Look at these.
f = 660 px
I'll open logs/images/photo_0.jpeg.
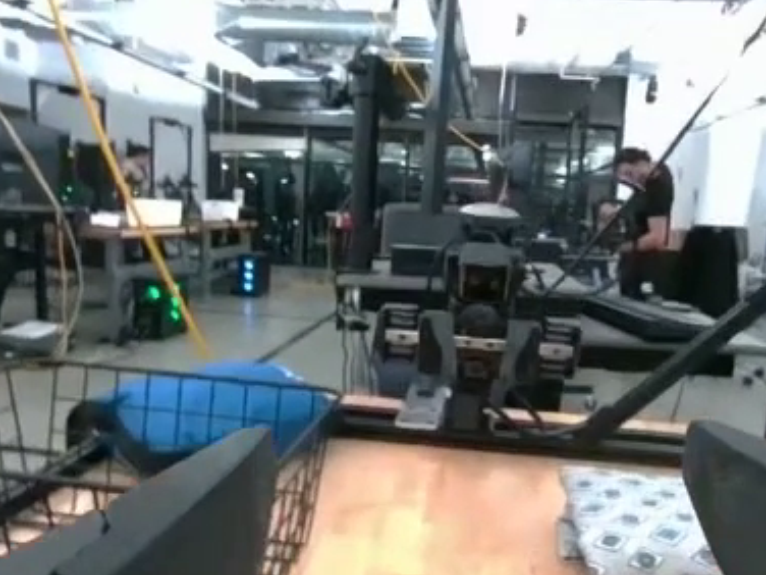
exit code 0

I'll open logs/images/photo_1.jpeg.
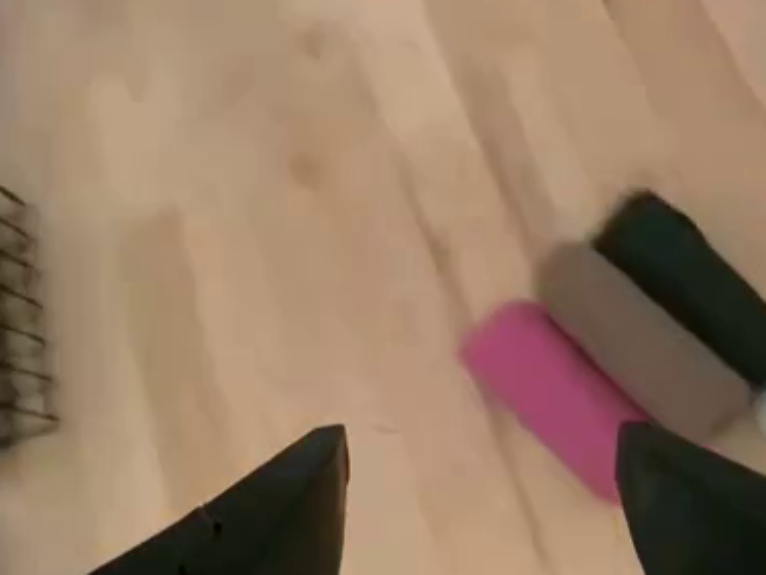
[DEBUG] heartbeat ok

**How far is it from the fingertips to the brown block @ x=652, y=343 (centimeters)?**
19.7 centimetres

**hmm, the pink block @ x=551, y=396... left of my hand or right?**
Right

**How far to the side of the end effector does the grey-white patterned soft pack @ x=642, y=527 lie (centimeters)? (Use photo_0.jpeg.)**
Right by 15.4 centimetres

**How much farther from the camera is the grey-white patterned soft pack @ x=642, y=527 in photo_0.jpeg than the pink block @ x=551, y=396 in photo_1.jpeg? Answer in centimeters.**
19.2 centimetres

